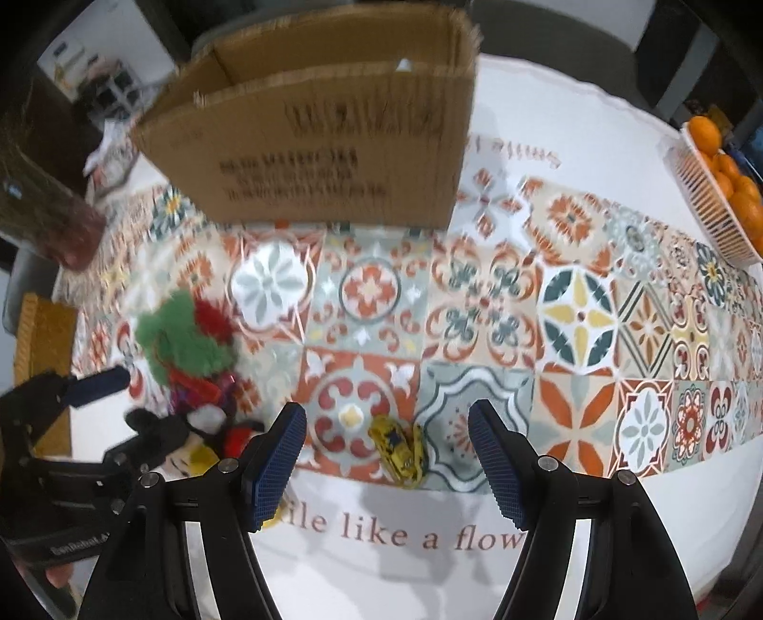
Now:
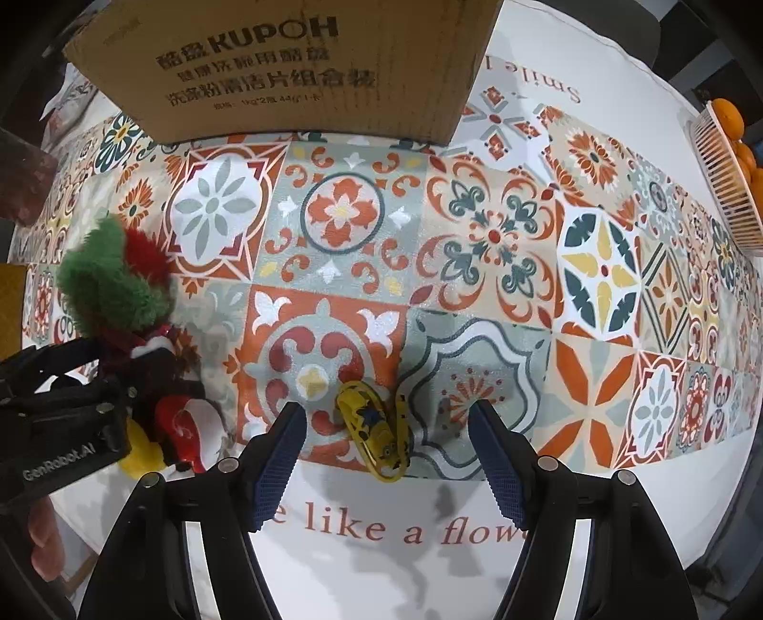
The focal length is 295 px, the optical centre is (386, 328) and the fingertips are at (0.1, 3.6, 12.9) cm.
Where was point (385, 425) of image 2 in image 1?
[405, 445]
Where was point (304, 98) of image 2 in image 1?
[335, 202]
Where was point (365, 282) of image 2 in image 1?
[388, 343]
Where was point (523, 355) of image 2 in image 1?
[511, 391]
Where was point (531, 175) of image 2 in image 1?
[514, 247]
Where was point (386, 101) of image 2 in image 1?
[396, 204]
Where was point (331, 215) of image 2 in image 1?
[361, 293]
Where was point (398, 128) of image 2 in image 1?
[407, 220]
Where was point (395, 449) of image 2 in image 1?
[413, 462]
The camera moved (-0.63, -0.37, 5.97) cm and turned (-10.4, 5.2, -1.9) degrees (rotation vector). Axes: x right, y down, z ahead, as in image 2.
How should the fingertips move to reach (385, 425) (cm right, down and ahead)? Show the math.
Match in image 1: (405, 445)
Lens distortion: too large to triangulate
Estimated depth ~ 13.9 cm
Right of the camera ~ 0.0 cm
Down from the camera ~ 4.8 cm
Offset = (right, down, depth) - fingertips = (0.0, 4.8, 13.9) - (0.1, 3.6, 12.9) = (-0.1, 1.2, 1.0) cm
Would closing now pinch that exact spot? maybe
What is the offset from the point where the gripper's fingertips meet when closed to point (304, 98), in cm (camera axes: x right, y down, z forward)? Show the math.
Match in image 1: (335, 202)
Lens distortion: too large to triangulate
Estimated depth ~ 12.3 cm
Right of the camera ~ -4.5 cm
Down from the camera ~ -12.9 cm
Offset = (right, down, depth) - fingertips = (-4.5, -12.9, 12.3) - (0.1, 3.6, 12.9) = (-4.6, -16.5, -0.6) cm
Would closing now pinch that exact spot? no
